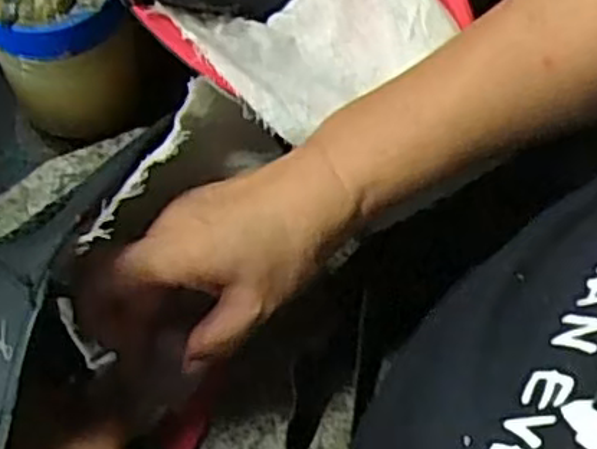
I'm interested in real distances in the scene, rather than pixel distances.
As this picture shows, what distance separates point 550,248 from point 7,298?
0.201 meters

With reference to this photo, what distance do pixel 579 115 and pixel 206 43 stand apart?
0.184m

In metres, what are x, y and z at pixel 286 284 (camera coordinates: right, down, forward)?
(-0.005, 0.026, 0.372)

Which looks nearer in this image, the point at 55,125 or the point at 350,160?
the point at 350,160

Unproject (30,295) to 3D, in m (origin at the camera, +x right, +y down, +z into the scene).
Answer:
(-0.101, 0.027, 0.322)

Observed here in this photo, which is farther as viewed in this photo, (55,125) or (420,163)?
(55,125)

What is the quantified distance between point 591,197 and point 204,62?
200mm

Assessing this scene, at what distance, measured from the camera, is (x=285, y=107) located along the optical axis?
41.8 cm

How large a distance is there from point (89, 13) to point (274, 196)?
0.151 metres

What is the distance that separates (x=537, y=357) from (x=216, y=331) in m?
0.159

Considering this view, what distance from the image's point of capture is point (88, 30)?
17.18 inches

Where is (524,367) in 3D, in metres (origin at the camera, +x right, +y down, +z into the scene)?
(0.068, 0.043, 0.264)

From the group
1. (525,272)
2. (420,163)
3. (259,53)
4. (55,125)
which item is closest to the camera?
(525,272)

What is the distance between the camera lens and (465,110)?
13.86 inches

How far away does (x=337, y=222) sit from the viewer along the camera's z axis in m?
0.366

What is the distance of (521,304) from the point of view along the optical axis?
0.939 feet

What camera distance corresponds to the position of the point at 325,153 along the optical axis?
0.372m

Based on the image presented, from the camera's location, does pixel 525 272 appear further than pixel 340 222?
No

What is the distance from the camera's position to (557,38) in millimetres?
337

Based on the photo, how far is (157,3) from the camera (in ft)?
1.443

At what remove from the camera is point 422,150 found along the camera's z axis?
357 millimetres

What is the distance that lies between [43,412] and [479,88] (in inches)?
9.69

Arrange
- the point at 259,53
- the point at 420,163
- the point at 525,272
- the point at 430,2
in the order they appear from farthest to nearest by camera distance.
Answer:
the point at 259,53 > the point at 430,2 > the point at 420,163 > the point at 525,272
